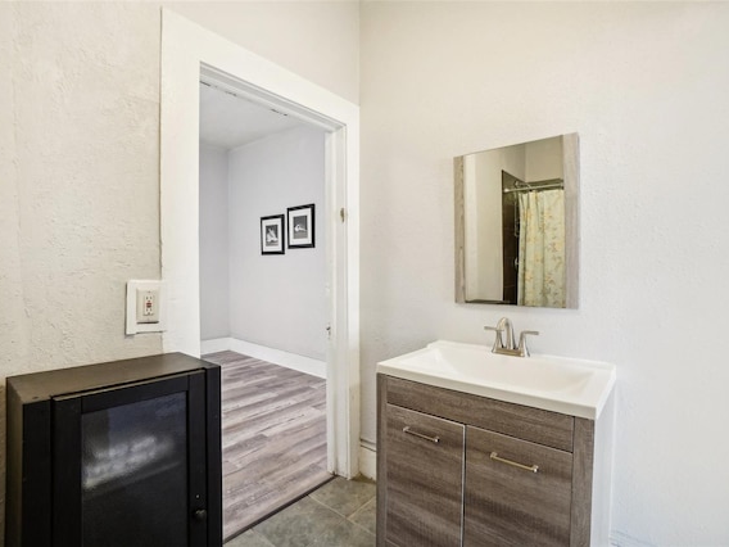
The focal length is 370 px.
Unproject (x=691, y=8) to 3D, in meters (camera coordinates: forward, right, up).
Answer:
(1.19, 1.10, 0.89)

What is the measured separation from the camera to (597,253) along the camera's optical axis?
4.55ft

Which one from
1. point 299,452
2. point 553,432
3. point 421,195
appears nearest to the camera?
point 553,432

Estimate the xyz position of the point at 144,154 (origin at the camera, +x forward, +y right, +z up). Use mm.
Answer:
(1303, -752, 408)

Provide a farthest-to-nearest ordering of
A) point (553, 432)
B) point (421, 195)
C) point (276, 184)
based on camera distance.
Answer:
point (276, 184) > point (421, 195) > point (553, 432)

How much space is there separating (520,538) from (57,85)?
196 cm

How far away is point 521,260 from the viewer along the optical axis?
1555 millimetres

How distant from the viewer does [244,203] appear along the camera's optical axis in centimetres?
499

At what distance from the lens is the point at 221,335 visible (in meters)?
5.16

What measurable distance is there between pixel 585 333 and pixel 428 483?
0.84m

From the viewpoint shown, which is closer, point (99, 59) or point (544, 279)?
point (99, 59)

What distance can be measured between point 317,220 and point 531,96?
2766mm

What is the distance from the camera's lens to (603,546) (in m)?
1.30

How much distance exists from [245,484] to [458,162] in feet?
6.72

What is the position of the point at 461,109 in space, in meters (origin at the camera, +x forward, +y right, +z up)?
(1.75, 0.47, 0.79)

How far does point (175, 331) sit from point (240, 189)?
13.2ft

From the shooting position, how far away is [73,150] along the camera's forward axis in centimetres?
117

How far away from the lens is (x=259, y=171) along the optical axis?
4707 mm

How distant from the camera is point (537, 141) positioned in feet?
4.94

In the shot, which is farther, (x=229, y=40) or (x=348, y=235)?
(x=348, y=235)

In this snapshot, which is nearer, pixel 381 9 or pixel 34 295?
pixel 34 295

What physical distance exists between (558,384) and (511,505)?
48 centimetres

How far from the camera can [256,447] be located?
2.49 meters
